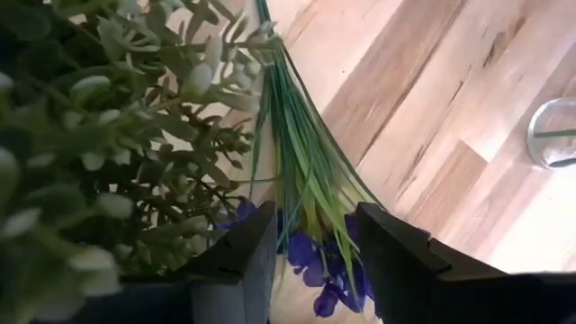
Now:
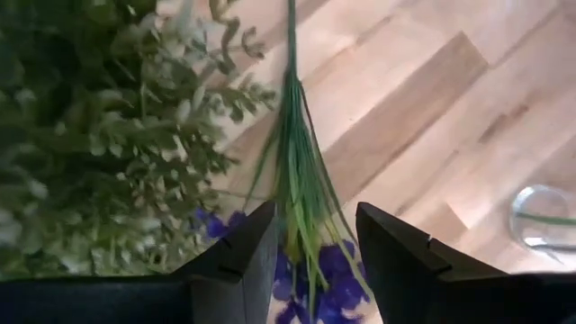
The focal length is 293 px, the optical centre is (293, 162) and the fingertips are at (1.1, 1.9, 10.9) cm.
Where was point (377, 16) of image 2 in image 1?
out of view
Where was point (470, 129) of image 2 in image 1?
[470, 54]
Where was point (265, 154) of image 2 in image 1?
[259, 131]
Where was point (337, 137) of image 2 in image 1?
[333, 93]
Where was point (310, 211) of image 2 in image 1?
[326, 181]
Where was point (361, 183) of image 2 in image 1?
[370, 137]
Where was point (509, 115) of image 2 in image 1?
[508, 31]
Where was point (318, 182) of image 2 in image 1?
[325, 146]
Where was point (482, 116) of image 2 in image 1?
[481, 38]
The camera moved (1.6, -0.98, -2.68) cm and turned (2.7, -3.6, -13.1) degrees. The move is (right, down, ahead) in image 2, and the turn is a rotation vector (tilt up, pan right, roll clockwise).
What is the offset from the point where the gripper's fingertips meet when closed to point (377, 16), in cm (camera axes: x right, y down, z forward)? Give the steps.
In image 1: out of view, so can't triangulate
Estimated depth: about 23.3 cm
Right of the camera: about 6.7 cm
Down from the camera: about -11.8 cm
From the fingertips = (right, down, depth) - fingertips = (6.7, -11.8, 23.3) - (1.1, 1.9, 10.9) = (5.6, -13.7, 12.4) cm
Between the fingers? no
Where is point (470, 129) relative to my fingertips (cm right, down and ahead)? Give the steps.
In image 1: (470, 54)
Lens distortion: small
With the camera's turn undone = (470, 54) rotated by (-2.7, 3.6, 13.1) degrees = (513, 111)
Shift in x = 513 - 470 = 43 px
Pixels from centre = 513 - 293 = 220 px
Depth = (focal length * move right - pixels from centre * move ahead) / shift = (293 * 1.6 - 220 * (-2.68)) / 43 = (468.8 - (-589.6)) / 43 = 1058.4 / 43 = 24.6 cm
Right of the camera: about 15.0 cm
Down from the camera: about -2.9 cm
From the fingertips = (right, down, depth) - fingertips = (15.0, -2.9, 24.6) - (1.1, 1.9, 10.9) = (13.9, -4.8, 13.7) cm
Between the fingers? no
